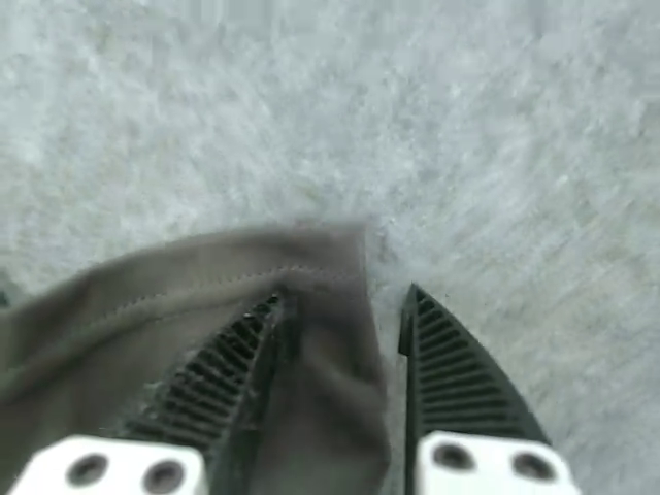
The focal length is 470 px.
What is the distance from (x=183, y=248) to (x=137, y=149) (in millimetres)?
26

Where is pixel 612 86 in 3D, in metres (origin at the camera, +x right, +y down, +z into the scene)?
(0.071, -0.038, 0.116)

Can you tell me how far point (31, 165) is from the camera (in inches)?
4.37

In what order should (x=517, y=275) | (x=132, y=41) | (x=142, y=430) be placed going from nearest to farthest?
(x=142, y=430)
(x=132, y=41)
(x=517, y=275)

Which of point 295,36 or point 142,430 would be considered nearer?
point 142,430

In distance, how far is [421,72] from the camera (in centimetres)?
11.2

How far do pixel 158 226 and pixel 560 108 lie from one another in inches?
4.09

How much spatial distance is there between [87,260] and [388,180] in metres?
0.08

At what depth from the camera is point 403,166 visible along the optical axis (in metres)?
0.12

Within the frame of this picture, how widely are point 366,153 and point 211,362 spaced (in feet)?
0.20

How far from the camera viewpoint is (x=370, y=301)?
124 millimetres

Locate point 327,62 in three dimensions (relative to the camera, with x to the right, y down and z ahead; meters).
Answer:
(0.001, -0.042, 0.110)

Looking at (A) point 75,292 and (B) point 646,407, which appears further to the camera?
(B) point 646,407

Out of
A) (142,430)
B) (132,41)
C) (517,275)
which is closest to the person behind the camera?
(142,430)

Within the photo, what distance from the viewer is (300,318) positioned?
0.13m

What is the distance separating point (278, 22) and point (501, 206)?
2.80 inches

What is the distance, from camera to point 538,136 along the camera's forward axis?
0.12 meters

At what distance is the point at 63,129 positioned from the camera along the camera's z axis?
0.11 meters

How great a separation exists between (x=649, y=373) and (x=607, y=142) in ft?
0.23

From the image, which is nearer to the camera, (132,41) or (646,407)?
(132,41)

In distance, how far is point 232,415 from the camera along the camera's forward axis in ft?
0.29

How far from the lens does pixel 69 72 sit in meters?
0.11

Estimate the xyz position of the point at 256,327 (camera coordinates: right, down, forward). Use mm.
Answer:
(-17, 21, 114)
